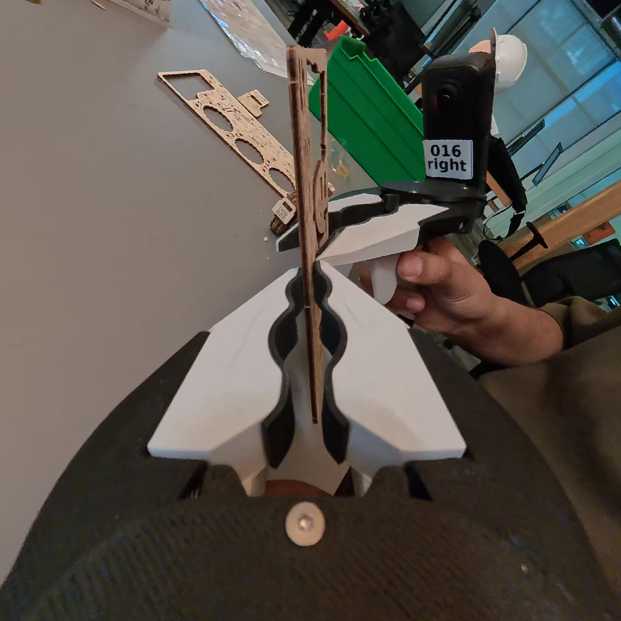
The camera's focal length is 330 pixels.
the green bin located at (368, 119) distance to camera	49.9 centimeters
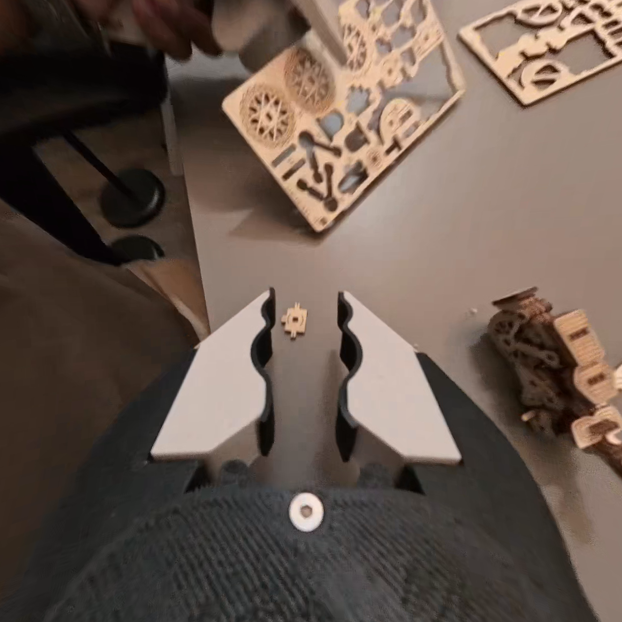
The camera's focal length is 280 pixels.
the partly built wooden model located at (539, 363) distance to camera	14.7 centimeters
